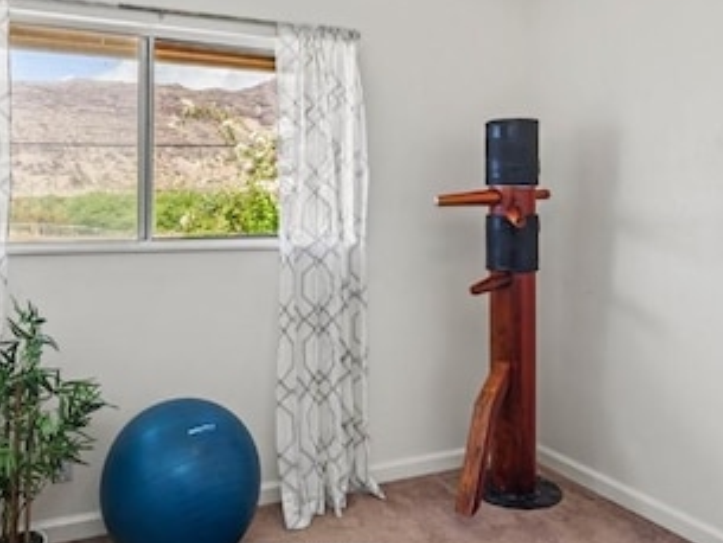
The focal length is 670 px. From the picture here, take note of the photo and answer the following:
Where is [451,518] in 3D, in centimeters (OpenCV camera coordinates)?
(38, 106, 292)

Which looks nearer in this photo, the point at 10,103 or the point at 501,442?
the point at 10,103

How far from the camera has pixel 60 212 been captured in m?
2.63

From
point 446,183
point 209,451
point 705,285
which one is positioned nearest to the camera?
point 209,451

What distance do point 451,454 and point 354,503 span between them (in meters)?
0.65

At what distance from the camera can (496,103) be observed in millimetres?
3522

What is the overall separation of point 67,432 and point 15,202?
36.7 inches

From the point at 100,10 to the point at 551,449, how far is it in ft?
9.62

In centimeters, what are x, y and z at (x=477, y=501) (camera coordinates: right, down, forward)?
(48, 98, 291)

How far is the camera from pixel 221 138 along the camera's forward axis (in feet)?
9.69

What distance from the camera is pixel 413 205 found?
3.30 metres

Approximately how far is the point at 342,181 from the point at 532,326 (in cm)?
107

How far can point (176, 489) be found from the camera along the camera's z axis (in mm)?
2217

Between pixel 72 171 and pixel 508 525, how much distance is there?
2328 millimetres

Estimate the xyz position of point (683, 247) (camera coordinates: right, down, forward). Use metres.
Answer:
(1.30, -0.10, 2.83)

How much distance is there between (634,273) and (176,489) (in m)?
2.12

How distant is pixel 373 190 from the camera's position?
10.5 feet

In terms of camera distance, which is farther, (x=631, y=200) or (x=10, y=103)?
(x=631, y=200)

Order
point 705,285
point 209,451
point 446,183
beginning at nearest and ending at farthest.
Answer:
point 209,451 < point 705,285 < point 446,183

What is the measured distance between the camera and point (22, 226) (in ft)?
8.40

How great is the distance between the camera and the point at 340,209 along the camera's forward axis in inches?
119

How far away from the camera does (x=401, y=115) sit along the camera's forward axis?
3.25 metres

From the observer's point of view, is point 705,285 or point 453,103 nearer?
point 705,285
